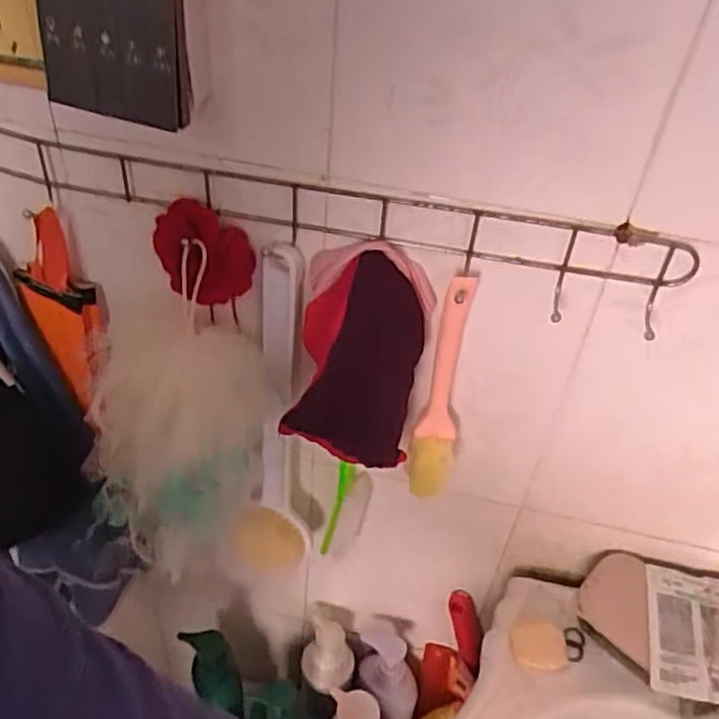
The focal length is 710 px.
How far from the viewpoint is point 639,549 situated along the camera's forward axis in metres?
0.637

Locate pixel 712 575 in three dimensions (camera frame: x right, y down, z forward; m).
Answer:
(0.312, 0.191, 0.631)

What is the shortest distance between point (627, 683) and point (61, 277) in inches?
22.72

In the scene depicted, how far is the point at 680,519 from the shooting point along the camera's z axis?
606 mm

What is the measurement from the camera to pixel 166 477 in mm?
540

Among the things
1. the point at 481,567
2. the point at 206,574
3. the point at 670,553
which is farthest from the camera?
the point at 206,574

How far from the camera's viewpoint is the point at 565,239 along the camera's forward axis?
454 millimetres

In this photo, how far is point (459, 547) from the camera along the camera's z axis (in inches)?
26.84

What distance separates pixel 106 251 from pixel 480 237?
0.298m

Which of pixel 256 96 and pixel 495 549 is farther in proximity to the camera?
pixel 495 549

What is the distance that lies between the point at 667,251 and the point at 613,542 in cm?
30.4

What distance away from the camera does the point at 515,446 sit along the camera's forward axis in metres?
0.599

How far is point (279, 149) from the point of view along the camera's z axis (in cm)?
45.9

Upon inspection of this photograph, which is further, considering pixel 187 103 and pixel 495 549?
pixel 495 549

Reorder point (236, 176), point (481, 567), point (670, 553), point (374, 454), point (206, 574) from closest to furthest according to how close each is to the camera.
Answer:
point (236, 176)
point (374, 454)
point (670, 553)
point (481, 567)
point (206, 574)

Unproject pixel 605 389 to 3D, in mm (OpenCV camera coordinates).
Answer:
(186, 23, 541)

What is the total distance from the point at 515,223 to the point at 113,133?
279 mm

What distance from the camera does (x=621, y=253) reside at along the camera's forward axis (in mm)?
456

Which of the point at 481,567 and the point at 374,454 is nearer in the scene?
the point at 374,454

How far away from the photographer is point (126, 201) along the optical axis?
52.2 cm

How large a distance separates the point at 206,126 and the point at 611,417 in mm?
367

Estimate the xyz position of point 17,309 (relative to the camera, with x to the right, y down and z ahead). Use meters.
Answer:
(-0.286, -0.042, 0.596)

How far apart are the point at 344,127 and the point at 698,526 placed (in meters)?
0.443
